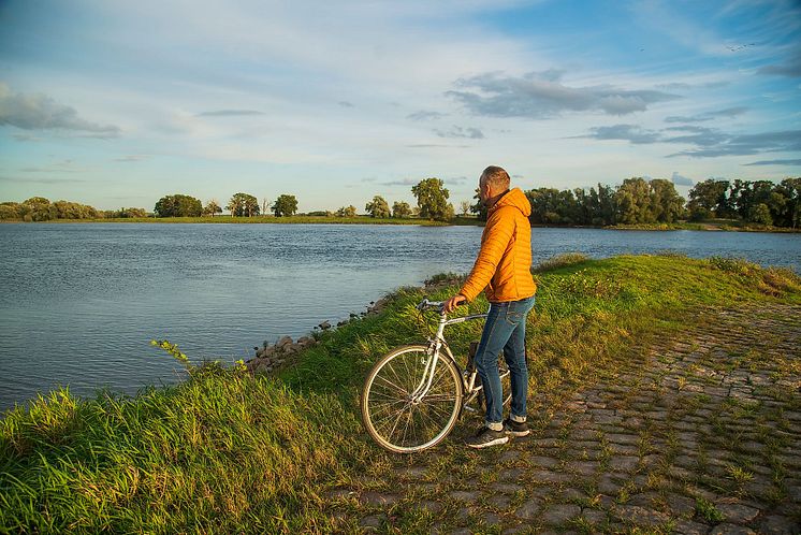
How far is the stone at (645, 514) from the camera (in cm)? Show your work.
Edge pixels: (615, 509), (669, 521)
True size ≈ 39.1 cm
Size in pixels = √((669 - 615)² + (521 - 509)²) = 55 px
Focal length ≈ 510 px
Depth = focal length × true size / size in pixels = 510 × 39.1 / 55 = 362.6 cm
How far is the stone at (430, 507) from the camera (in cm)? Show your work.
Edge pixels: (418, 506), (443, 506)
True size ≈ 19.7 cm
Size in pixels = 443 - 418 = 25 px
Depth = focal length × true size / size in pixels = 510 × 19.7 / 25 = 401.9 cm
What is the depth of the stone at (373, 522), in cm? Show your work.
Edge pixels: (360, 521), (386, 519)
True size ≈ 19.1 cm
Size in pixels = √((386 - 360)² + (521 - 519)²) = 26 px
Depth = focal length × true size / size in pixels = 510 × 19.1 / 26 = 374.7 cm
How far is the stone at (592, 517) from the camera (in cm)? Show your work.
Edge pixels: (581, 514), (605, 519)
True size ≈ 17.4 cm
Size in pixels = √((605 - 581)² + (519 - 514)²) = 25 px
Depth = focal length × true size / size in pixels = 510 × 17.4 / 25 = 355.0 cm
